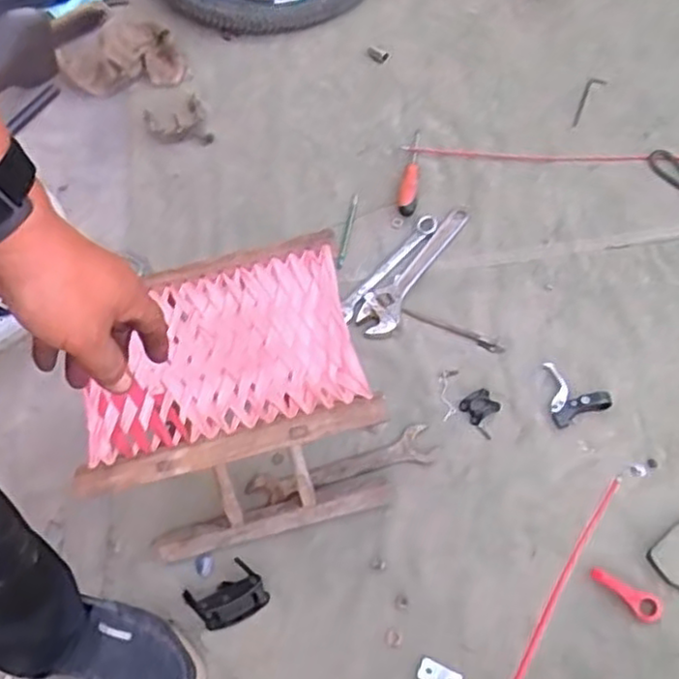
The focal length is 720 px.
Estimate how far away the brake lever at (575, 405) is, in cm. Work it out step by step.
Edges: (549, 402), (612, 402)
True size parallel to the image plane ≈ 8.8 cm
Apparent size = 612 − 549 = 63 px
Distance = focal length × true size / apparent size = 720 × 8.8 / 63 = 100.6 cm
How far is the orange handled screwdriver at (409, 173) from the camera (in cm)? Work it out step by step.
Edges: (414, 133), (408, 216)
True size parallel to the image plane ≈ 14.1 cm
Apparent size = √((414 − 408)² + (216 − 133)²) = 83 px
Distance = focal length × true size / apparent size = 720 × 14.1 / 83 = 122.3 cm
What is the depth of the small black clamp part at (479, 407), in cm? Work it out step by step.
Edges: (470, 423), (498, 402)
True size parallel to the image plane ≈ 5.0 cm
Apparent size = √((498 − 470)² + (423 − 402)²) = 35 px
Distance = focal length × true size / apparent size = 720 × 5.0 / 35 = 102.9 cm
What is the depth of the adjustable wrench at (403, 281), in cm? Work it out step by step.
Edges: (452, 210), (368, 337)
True size parallel to the image plane ≈ 23.9 cm
Apparent size = √((452 − 368)² + (337 − 210)²) = 152 px
Distance = focal length × true size / apparent size = 720 × 23.9 / 152 = 113.2 cm
